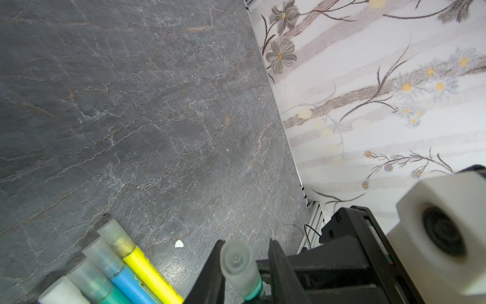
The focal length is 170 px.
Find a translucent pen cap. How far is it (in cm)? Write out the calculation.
Pixel: (112, 232)
Opposite edges: (105, 224), (130, 253)
Apparent span = √((130 − 105)² + (253 − 224)²) = 38 px
Physical span ≈ 3.7 cm
Depth = focal length × physical span / apparent span = 170 × 3.7 / 38 = 16.6 cm
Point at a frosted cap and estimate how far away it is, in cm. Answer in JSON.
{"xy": [86, 277], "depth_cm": 14.7}
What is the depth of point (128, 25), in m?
0.226
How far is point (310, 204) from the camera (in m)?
0.654
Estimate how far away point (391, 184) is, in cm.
51.8
